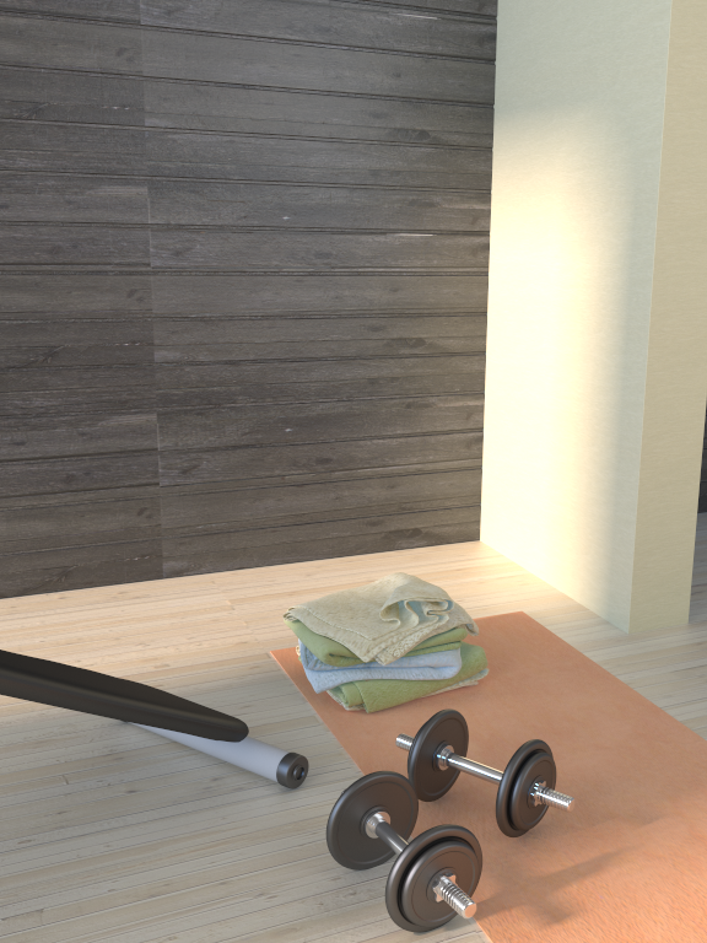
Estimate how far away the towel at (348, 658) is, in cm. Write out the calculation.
Endpoints: (286, 624), (467, 634)
Real size ≈ 43.3 cm
Size in the image = sqrt((467 - 286)^2 + (634 - 624)^2) = 181 px
Focal length ≈ 1090 px
Depth = focal length * real size / size in the image = 1090 * 43.3 / 181 = 260.8 cm
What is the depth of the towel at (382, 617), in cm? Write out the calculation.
Endpoints: (287, 613), (477, 632)
Real size ≈ 45.4 cm
Size in the image = sqrt((477 - 287)^2 + (632 - 613)^2) = 191 px
Depth = focal length * real size / size in the image = 1090 * 45.4 / 191 = 259.1 cm
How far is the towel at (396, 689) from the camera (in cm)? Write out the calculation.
Endpoints: (342, 706), (485, 654)
Real size ≈ 36.3 cm
Size in the image = sqrt((485 - 342)^2 + (706 - 654)^2) = 152 px
Depth = focal length * real size / size in the image = 1090 * 36.3 / 152 = 260.3 cm
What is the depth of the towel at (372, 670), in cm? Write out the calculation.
Endpoints: (303, 666), (461, 668)
Real size ≈ 37.7 cm
Size in the image = sqrt((461 - 303)^2 + (668 - 666)^2) = 158 px
Depth = focal length * real size / size in the image = 1090 * 37.7 / 158 = 260.1 cm
